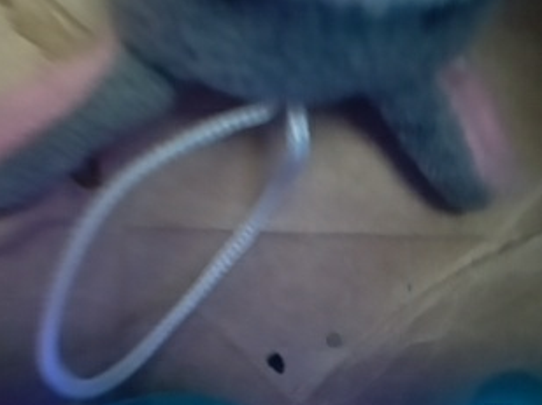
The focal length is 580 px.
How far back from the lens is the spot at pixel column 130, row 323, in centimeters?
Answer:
Approximately 7.5 centimeters.
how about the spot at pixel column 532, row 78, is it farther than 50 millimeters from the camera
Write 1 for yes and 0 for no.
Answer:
1
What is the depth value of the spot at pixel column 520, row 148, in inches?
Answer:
Approximately 3.3 inches.
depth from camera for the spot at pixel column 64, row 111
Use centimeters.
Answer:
Approximately 5.7 centimeters.
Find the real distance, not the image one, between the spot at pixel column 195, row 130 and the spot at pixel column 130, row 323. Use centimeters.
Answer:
Approximately 2.8 centimeters.
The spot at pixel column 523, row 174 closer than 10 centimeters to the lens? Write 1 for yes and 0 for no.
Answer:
1
